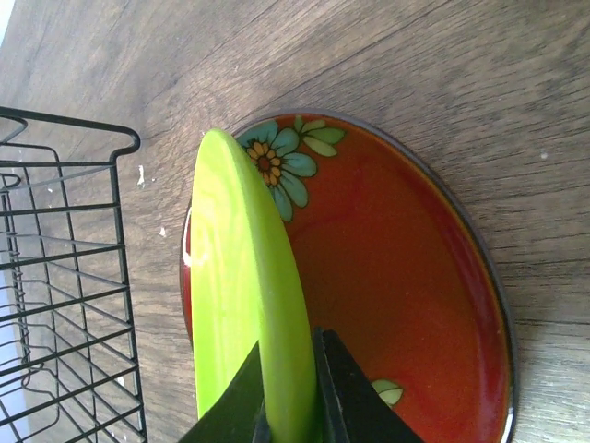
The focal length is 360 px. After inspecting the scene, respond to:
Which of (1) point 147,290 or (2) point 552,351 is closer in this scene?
(2) point 552,351

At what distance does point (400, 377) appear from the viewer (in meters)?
0.115

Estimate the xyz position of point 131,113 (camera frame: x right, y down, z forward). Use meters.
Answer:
(-0.117, -0.077, 0.257)

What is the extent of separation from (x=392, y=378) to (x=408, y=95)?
0.093 meters

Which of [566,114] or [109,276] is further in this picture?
[109,276]

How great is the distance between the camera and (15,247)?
58.6 centimetres

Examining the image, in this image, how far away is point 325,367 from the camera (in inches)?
2.85

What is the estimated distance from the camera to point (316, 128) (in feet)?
0.407

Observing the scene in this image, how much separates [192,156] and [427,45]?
0.141 meters

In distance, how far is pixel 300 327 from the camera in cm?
7.3

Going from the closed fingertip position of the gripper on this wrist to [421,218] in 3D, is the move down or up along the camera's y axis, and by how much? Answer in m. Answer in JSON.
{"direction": "up", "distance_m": 0.035}

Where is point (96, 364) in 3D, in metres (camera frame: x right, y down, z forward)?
(-0.203, 0.147, 0.368)

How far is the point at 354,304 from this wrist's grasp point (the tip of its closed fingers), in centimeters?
3.4

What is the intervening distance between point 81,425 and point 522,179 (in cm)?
52.9

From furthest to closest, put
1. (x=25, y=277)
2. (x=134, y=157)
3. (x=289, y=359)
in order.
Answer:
(x=25, y=277) → (x=134, y=157) → (x=289, y=359)

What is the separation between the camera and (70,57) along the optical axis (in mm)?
329

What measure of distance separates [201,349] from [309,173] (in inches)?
4.15

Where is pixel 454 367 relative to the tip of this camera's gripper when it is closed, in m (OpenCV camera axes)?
(0.046, 0.009, 0.010)

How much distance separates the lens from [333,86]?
0.456ft

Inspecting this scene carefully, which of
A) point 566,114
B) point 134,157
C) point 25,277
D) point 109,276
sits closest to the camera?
point 566,114

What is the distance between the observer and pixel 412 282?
11.1 centimetres

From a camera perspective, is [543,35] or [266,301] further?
[543,35]

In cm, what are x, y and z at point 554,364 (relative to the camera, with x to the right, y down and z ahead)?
(7.3, 4.0, 9.9)

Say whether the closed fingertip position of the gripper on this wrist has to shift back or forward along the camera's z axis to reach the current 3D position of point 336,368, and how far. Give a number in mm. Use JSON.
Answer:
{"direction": "back", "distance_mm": 25}

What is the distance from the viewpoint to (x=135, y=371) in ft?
0.956

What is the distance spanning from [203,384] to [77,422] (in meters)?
0.389

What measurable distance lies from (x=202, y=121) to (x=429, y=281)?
14.9 centimetres
